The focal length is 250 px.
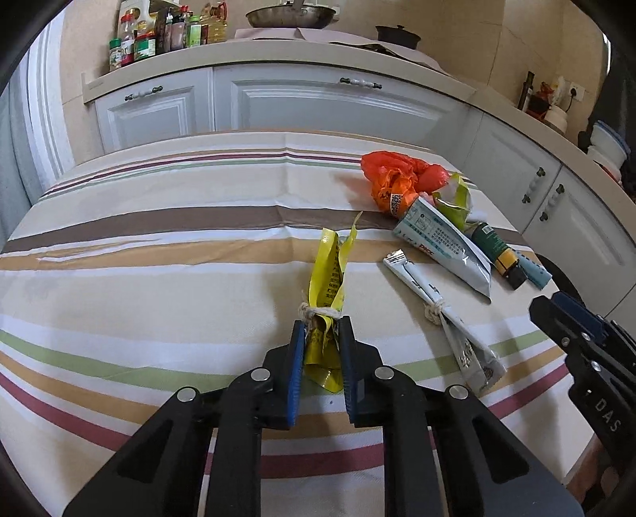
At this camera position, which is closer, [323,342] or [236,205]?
[323,342]

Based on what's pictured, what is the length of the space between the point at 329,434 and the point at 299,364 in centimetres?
4.2

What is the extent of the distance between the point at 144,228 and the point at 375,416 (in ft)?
0.688

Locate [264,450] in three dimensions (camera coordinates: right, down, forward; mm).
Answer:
(-25, 82, 84)

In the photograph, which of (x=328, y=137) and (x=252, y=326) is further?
(x=328, y=137)

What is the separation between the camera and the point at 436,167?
217 mm

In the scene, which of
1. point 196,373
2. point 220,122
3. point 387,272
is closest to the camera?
point 196,373

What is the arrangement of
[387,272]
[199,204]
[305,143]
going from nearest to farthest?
[387,272] < [199,204] < [305,143]

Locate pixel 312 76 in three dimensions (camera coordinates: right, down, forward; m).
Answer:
(-0.023, -0.495, 0.491)

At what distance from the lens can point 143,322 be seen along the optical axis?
0.372 feet

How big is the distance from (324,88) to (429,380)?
2.229 feet

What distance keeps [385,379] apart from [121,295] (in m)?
0.164

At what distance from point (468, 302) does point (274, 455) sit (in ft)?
0.525

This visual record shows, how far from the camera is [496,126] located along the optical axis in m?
0.511

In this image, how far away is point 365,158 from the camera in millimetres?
231

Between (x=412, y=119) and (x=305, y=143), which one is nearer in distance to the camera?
(x=305, y=143)

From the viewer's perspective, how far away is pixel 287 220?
0.622 ft

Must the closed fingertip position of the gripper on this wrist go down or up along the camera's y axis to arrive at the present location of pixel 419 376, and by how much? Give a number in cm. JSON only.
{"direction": "down", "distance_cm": 2.6}

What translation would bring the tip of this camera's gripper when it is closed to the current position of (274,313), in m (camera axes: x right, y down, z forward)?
(-0.026, -0.009, 0.003)

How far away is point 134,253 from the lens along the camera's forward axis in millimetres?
146

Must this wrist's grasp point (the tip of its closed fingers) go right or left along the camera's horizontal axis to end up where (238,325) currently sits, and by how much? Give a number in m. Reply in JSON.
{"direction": "left", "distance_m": 0.045}

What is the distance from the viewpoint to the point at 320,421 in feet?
0.318

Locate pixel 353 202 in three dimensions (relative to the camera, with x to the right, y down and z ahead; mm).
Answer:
(29, -60, 219)

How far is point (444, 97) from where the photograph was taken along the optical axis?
1.835 ft

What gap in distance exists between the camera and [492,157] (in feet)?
1.859

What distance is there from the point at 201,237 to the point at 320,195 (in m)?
0.113

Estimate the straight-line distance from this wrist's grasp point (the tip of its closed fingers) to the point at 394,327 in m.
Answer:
0.044
